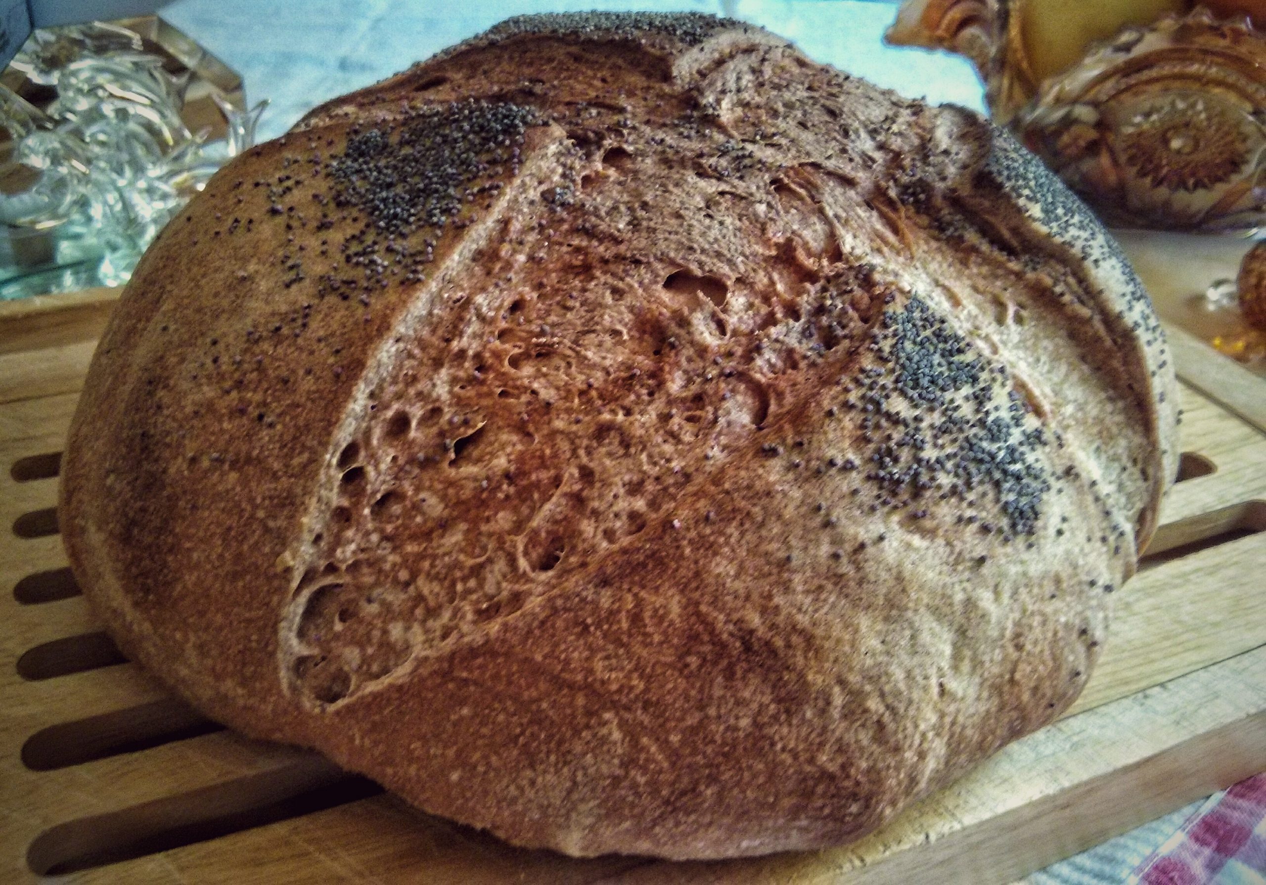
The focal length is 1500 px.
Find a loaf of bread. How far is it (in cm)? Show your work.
Location: (623, 439)
Edge pixels: (68, 447), (1170, 439)
Size in the image = sqrt((1170 - 68)**2 + (447 - 439)**2) = 1102 px
True size ~ 23.0 cm
Distance = focal length * true size / size in the image = 1500 * 23.0 / 1102 = 31.3 cm
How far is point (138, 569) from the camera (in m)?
0.321
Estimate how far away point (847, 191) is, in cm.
34.4
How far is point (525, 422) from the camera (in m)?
0.307
